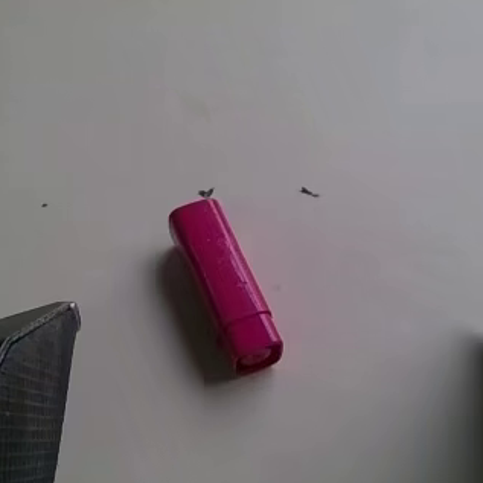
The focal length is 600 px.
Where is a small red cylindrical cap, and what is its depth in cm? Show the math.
Pixel: (201, 233)
Edges: (189, 204), (264, 367)
Size in pixels = √((264 − 189)² + (367 − 204)²) = 179 px
True size ≈ 3.3 cm
Distance = focal length × true size ÷ size in pixels = 600 × 3.3 ÷ 179 = 11.1 cm
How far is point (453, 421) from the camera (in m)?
0.099
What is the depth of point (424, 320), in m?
0.109
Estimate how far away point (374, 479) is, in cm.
9.5
